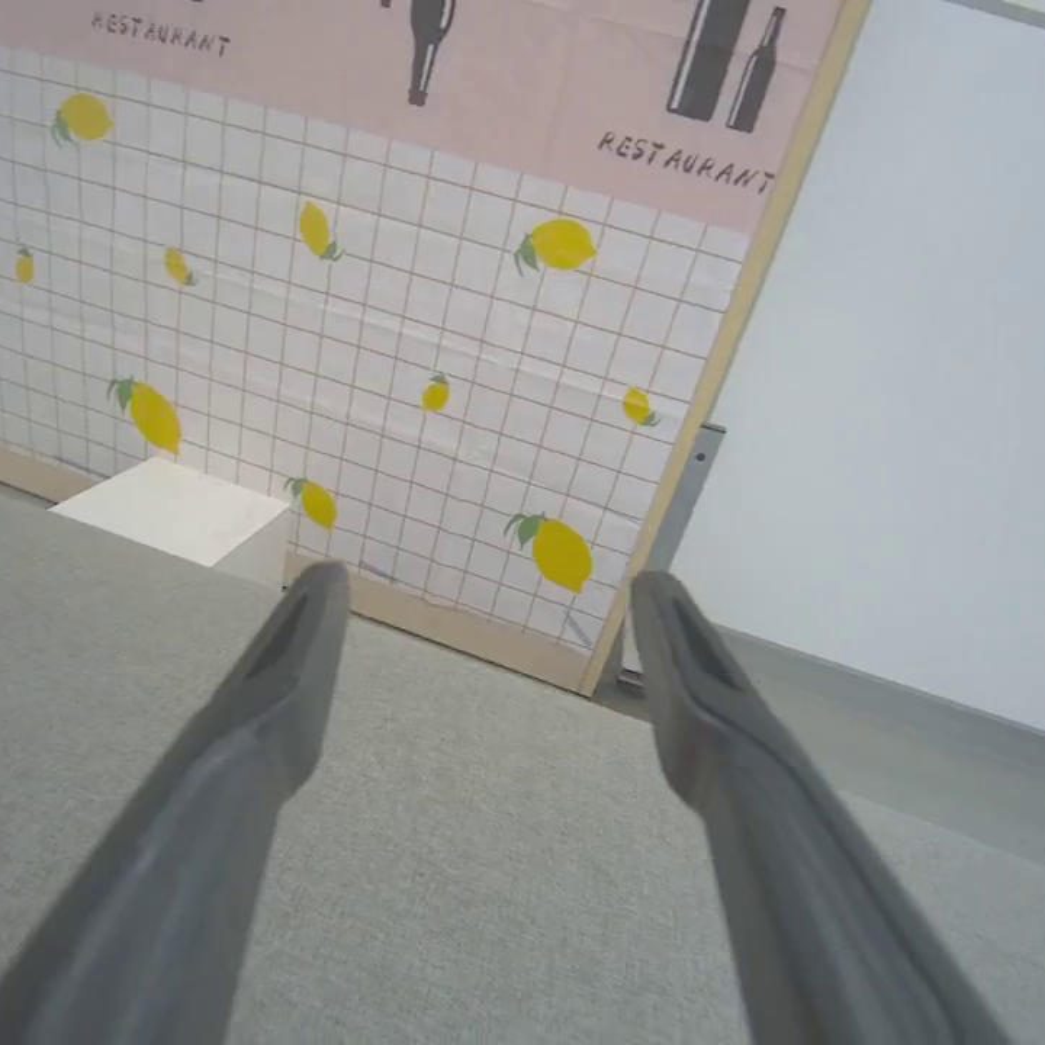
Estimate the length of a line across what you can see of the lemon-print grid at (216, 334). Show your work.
Physical size ≈ 47.4 cm
Edge pixels: (183, 462), (277, 110)
Size in the image = √((277 − 183)² + (462 − 110)²) = 364 px
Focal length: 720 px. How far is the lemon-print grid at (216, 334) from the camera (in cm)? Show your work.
Depth = focal length × physical size / size in the image = 720 × 47.4 / 364 = 93.8 cm
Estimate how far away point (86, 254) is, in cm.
92.0
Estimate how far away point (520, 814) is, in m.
0.337
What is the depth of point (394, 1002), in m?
0.248
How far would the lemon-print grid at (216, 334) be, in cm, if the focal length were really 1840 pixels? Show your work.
Depth = focal length × physical size / size in the image = 1840 × 47.4 / 364 = 239.6 cm
